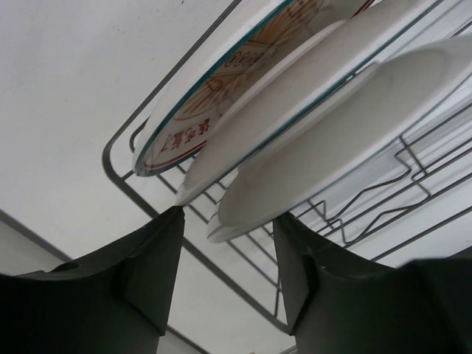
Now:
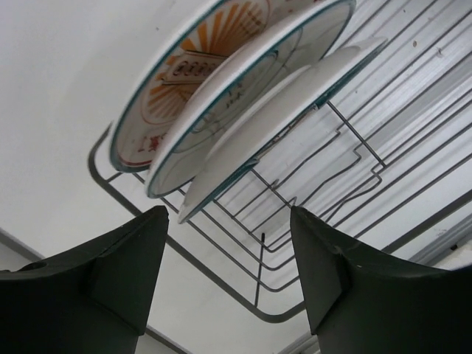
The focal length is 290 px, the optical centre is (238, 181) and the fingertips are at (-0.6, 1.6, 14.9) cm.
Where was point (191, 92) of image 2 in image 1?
[224, 82]
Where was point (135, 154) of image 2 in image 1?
[158, 155]
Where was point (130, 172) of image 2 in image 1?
[152, 175]
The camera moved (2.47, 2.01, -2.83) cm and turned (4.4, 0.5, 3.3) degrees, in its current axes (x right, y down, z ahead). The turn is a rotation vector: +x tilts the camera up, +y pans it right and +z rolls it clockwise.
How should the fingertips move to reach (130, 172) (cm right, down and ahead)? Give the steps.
Match in image 1: (152, 175)
Lens distortion: small
Without the rotation = (152, 175) rotated by (-4.4, -0.5, -3.3) degrees = (150, 202)
Disparity in y = 202 - 172 = 30 px
Pixels from centre = 202 - 181 = 21 px
Depth = (focal length * move down - pixels from centre * move ahead) / disparity = (290 * 2.01 - 21 * (-2.83)) / 30 = (582.9 - (-59.43)) / 30 = 642.33 / 30 = 21.4 cm
Right of the camera = (x - centre x) * depth / focal length = (130 - 238) * 21.4 / 290 = -8.0 cm
Down from the camera = (y - centre y) * depth / focal length = (172 - 181) * 21.4 / 290 = -0.7 cm
From the fingertips = (right, down, depth) - fingertips = (-8.0, -0.7, 21.4) - (-0.6, 1.6, 14.9) = (-7.4, -2.3, 6.5) cm
Between the fingers? no
